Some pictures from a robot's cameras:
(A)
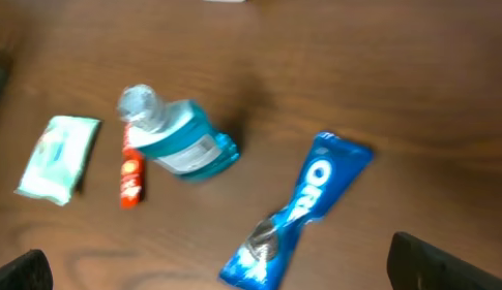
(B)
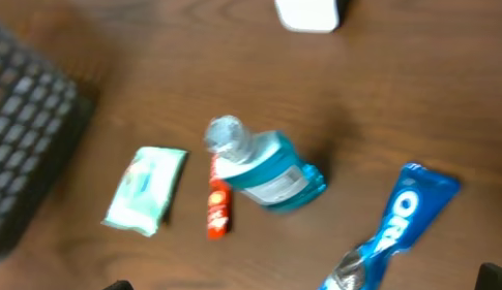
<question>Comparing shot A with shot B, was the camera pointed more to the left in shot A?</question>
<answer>no</answer>
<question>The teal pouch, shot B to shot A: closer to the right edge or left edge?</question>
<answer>left edge</answer>
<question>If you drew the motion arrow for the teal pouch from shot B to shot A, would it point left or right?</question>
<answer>left</answer>
